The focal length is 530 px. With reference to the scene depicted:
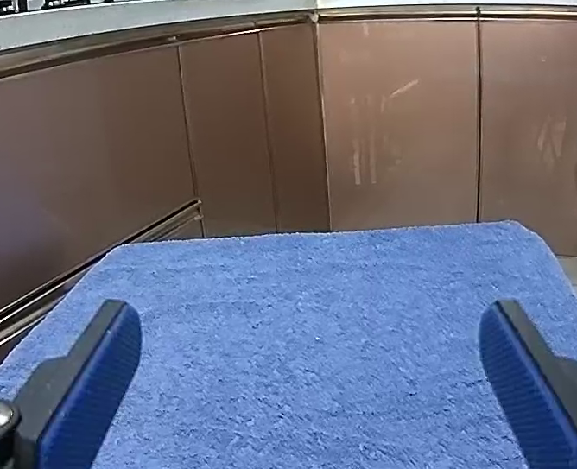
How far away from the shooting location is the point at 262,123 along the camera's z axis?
1.19 m

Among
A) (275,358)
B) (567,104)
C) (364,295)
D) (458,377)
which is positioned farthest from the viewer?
(567,104)

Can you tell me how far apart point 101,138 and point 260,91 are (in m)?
0.49

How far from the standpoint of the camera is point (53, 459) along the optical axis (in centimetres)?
7.9

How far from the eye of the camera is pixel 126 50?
781mm

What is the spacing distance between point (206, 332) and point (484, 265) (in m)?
0.32

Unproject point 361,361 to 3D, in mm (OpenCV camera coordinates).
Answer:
(64, 115, 466)

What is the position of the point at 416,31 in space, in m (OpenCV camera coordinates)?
(0.327, -0.513, 1.250)

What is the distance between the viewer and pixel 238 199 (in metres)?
1.15

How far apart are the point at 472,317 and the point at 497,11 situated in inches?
37.14

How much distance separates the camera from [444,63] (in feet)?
4.10

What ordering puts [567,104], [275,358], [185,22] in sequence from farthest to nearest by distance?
1. [567,104]
2. [185,22]
3. [275,358]

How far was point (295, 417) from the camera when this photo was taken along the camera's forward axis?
0.41m

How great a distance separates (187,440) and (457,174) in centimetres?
114.9

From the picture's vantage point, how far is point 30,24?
1.977 ft

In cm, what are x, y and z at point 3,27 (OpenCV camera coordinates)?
(-36.8, -25.0, 56.5)

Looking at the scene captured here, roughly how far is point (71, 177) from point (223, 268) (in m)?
0.28

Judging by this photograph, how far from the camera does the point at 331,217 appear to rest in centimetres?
158.7

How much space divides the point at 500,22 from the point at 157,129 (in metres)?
0.85

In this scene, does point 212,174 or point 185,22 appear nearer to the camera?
point 185,22

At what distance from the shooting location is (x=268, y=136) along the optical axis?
1.22 metres

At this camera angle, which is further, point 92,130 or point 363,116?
point 363,116

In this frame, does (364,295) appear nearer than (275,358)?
No
